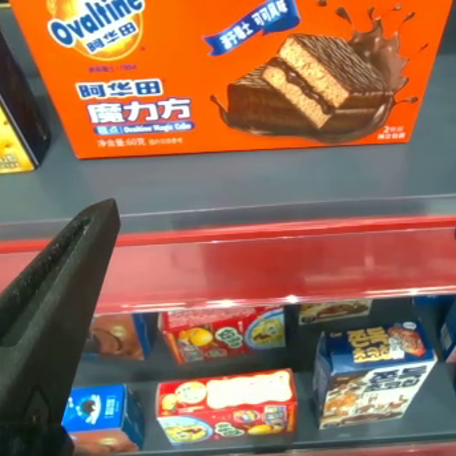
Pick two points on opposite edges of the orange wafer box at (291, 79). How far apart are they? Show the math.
Physical span: about 17.4 cm
Opposite edges: (44, 79), (427, 79)
Apparent span = 427 - 44 = 383 px
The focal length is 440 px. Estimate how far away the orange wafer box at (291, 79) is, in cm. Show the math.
Depth = focal length * physical span / apparent span = 440 * 17.4 / 383 = 20.0 cm
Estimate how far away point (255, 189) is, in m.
0.21
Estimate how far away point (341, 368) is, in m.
0.41
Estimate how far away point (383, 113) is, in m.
0.22
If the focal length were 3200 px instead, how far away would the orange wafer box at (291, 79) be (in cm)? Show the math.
Depth = focal length * physical span / apparent span = 3200 * 17.4 / 383 = 145.4 cm
